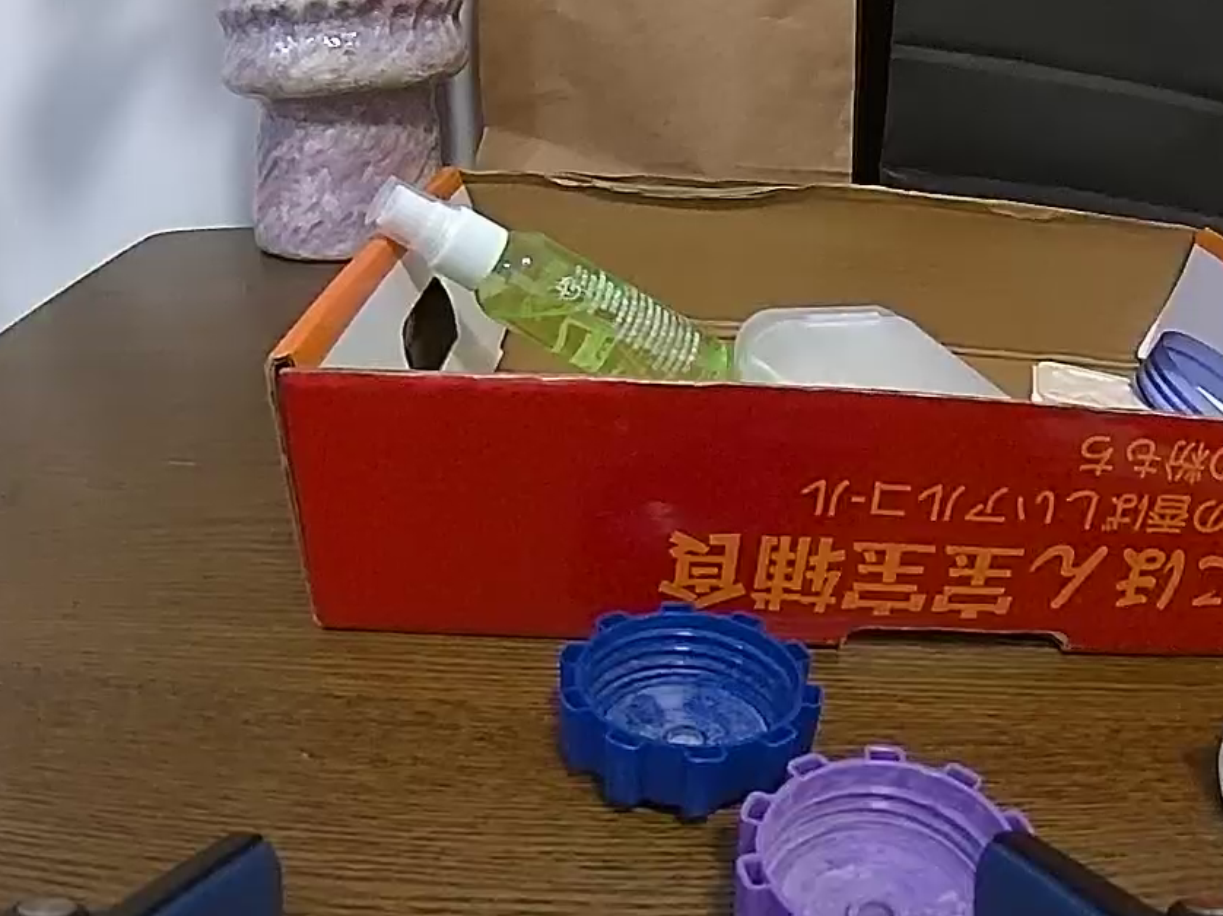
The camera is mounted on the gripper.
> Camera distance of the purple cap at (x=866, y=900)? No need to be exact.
Around 18 centimeters
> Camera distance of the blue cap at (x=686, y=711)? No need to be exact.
Around 23 centimeters
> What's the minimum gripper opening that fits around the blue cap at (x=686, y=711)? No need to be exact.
Around 5 centimeters
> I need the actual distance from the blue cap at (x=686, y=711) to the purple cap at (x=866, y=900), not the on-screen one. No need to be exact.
Around 6 centimeters
